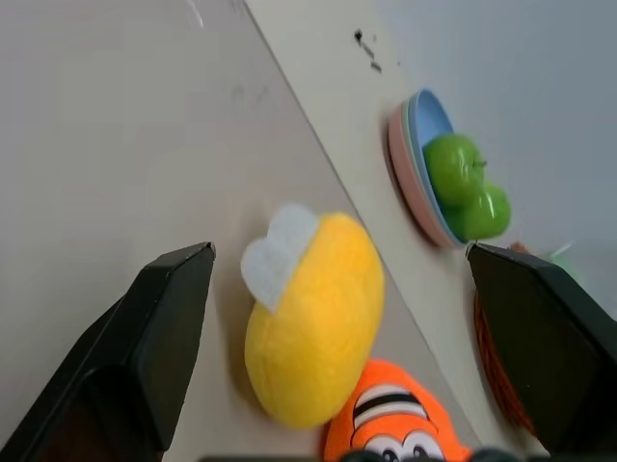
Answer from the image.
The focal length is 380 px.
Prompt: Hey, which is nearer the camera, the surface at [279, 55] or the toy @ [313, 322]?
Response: the toy @ [313, 322]

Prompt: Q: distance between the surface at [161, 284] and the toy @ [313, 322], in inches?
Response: approx. 3.3 inches

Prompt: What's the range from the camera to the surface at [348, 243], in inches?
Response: approx. 7.0 inches

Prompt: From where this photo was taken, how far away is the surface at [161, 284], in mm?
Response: approx. 72 millimetres

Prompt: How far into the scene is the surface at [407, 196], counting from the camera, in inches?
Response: approx. 15.2 inches

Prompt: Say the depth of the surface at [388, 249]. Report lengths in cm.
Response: approx. 33.1 centimetres

